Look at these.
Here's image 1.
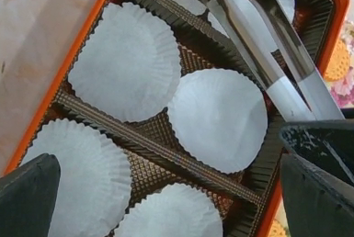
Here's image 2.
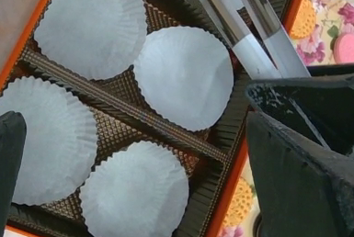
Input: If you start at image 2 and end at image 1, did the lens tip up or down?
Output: Up
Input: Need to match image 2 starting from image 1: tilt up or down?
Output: Down
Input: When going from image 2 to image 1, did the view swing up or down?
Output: Up
